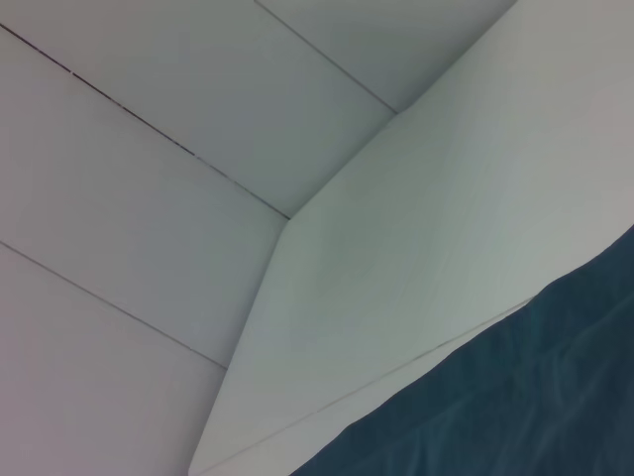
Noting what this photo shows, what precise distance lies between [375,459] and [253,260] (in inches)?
29.65

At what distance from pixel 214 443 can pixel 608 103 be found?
0.70m

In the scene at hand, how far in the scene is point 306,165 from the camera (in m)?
1.21

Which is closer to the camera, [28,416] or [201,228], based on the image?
[28,416]

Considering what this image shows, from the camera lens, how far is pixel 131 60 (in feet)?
3.65

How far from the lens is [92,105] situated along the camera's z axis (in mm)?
1168

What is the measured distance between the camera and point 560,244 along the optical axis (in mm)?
472

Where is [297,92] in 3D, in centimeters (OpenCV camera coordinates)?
(-4.6, -26.9, 109.4)

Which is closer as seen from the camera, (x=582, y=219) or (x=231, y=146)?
(x=582, y=219)

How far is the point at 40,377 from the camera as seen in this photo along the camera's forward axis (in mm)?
917

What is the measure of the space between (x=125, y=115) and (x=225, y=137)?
20.1 cm

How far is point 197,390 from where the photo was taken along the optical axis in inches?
41.08

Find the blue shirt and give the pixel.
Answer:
(515, 396)

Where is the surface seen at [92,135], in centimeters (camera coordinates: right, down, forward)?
(-43.7, -19.9, 114.7)

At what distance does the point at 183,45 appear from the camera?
3.510ft

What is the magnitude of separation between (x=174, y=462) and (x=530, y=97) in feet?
2.48

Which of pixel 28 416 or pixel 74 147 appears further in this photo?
pixel 74 147

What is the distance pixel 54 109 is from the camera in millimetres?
1124
